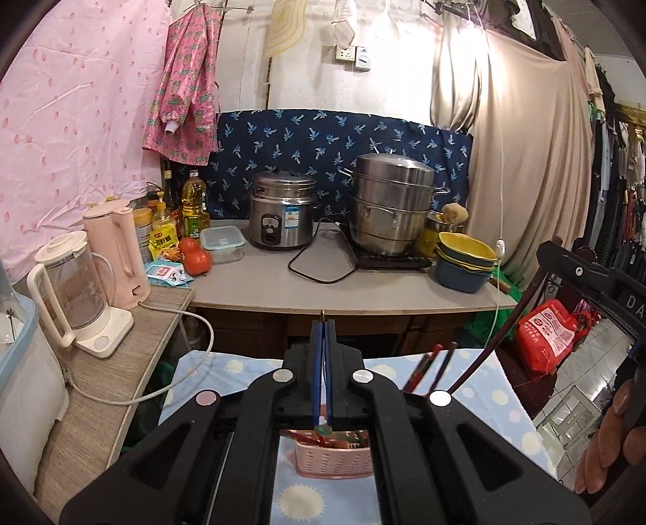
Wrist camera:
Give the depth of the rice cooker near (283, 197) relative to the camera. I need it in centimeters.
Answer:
79.2 cm
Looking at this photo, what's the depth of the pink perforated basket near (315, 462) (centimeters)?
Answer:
23.7 cm
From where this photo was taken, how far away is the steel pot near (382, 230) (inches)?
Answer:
30.3 in
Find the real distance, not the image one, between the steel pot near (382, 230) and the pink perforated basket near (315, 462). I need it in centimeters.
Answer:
66.7 cm
